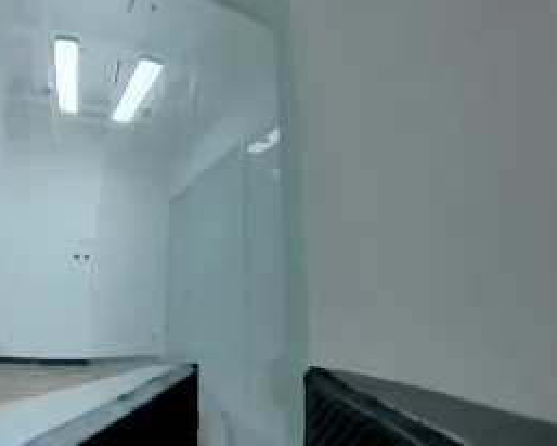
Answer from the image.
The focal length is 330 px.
camera to the spot at (x=61, y=345) distance pls
Report lengths in feet.
roughly 11.4 feet

depth from camera for the spot at (x=48, y=33)
Report lengths in feet.
roughly 8.4 feet

Please report the distance between the lens and the spot at (x=50, y=180). Report lengths in feet.
roughly 11.9 feet

How far is the spot at (x=66, y=254) from me, looking through this camera in feet?
roughly 12.0 feet

